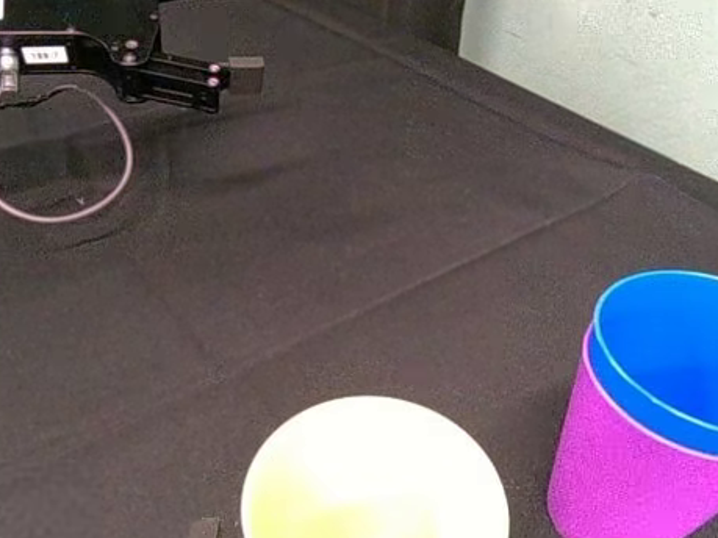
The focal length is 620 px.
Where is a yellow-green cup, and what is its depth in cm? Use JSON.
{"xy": [374, 523], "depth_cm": 18.5}
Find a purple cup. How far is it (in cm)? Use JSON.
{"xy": [631, 484], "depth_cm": 17.8}
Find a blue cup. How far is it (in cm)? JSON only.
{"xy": [701, 358], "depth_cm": 20.0}
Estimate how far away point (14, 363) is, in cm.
29.4
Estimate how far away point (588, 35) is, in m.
0.718
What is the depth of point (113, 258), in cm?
35.0
